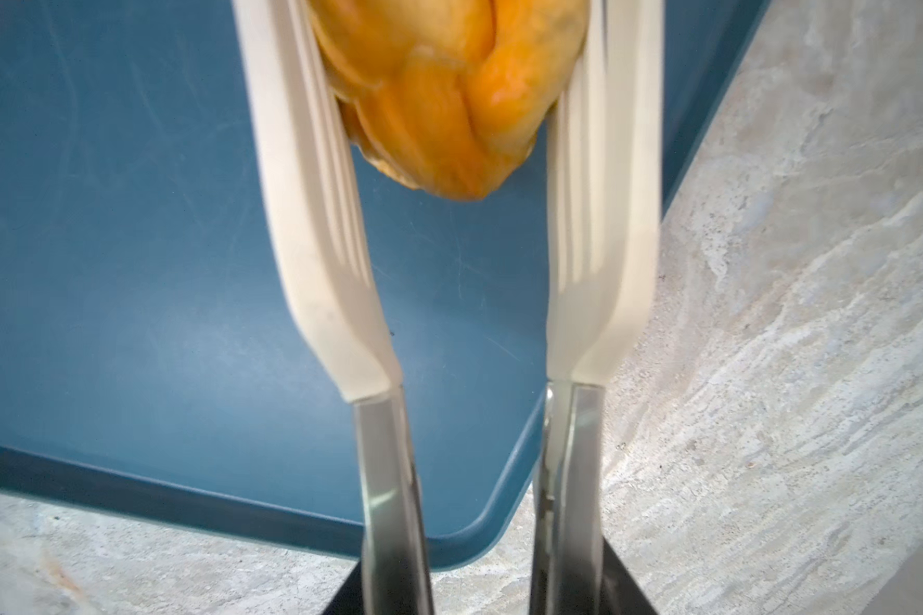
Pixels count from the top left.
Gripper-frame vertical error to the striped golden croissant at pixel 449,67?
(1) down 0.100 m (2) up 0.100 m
2
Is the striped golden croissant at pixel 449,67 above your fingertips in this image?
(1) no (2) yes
2
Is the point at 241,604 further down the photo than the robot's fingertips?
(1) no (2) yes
2
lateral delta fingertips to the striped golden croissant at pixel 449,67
left 0.005 m
